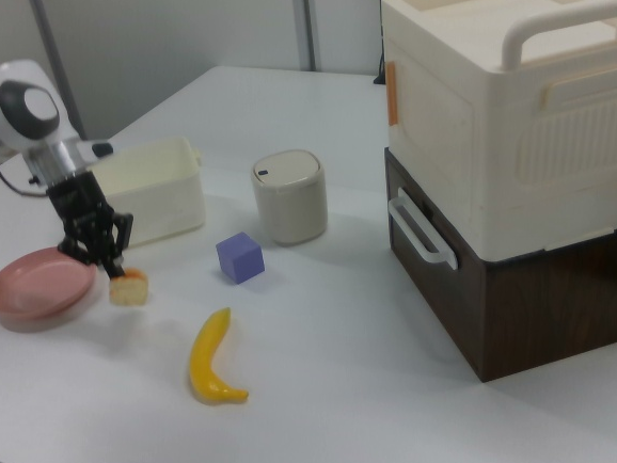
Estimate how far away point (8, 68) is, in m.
0.934
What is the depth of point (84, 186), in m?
0.980
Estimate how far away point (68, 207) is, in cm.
97.4
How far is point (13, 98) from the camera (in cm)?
86.2
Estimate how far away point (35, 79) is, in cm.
95.2
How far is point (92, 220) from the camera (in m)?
0.994
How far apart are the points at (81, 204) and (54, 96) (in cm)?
16.7
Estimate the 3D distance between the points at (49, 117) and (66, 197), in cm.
12.8
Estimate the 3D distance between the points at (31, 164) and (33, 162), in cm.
0.7
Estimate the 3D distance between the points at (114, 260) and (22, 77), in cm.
30.3
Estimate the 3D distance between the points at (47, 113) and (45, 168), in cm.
9.2
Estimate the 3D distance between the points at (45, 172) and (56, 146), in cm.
4.1
